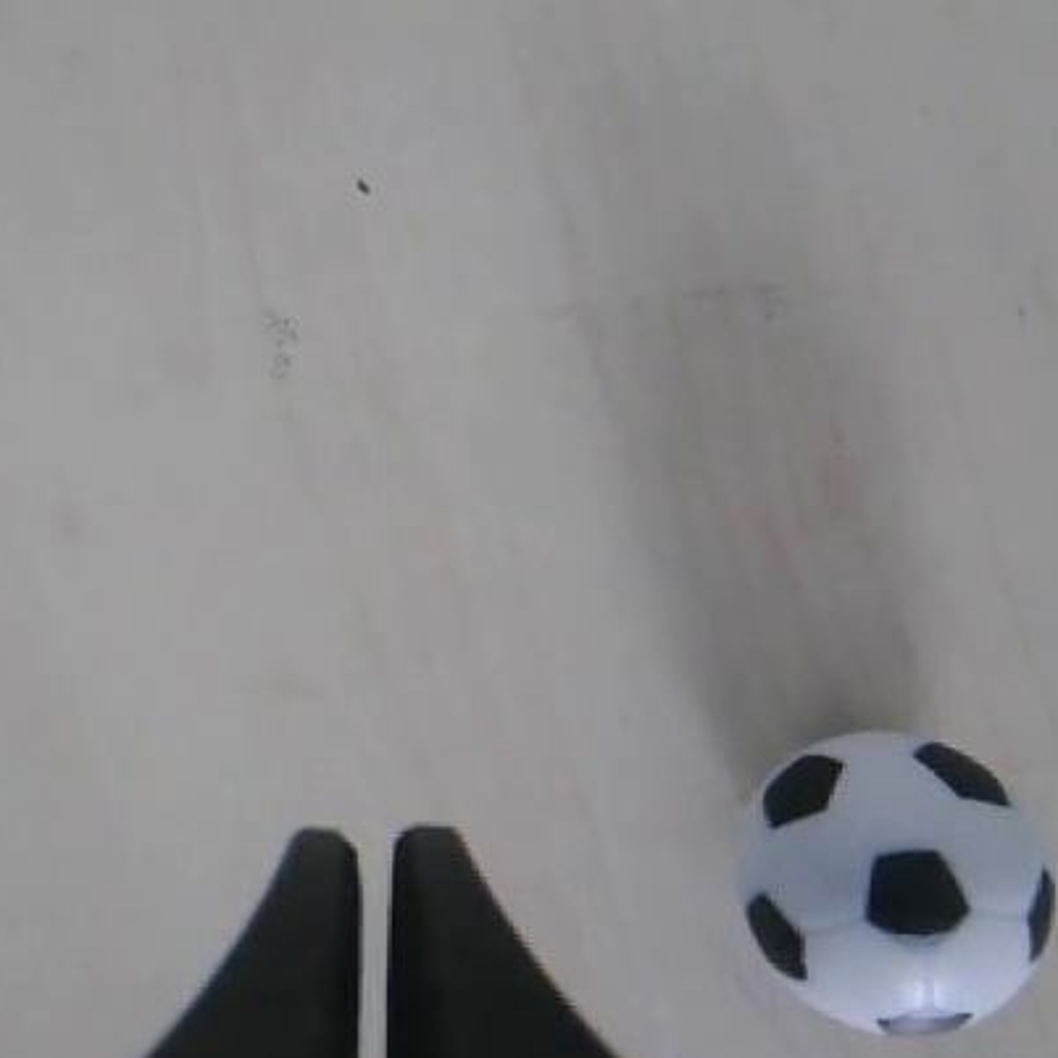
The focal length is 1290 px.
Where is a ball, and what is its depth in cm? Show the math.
Pixel: (893, 882)
Endpoints: (898, 732), (898, 1035)
Apparent span = 1035 − 732 = 303 px
Real span ≈ 3.4 cm
Depth = focal length × real span ÷ apparent span = 1290 × 3.4 ÷ 303 = 14.5 cm
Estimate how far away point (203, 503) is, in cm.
18.3
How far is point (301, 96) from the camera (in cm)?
17.7
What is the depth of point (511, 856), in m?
0.181
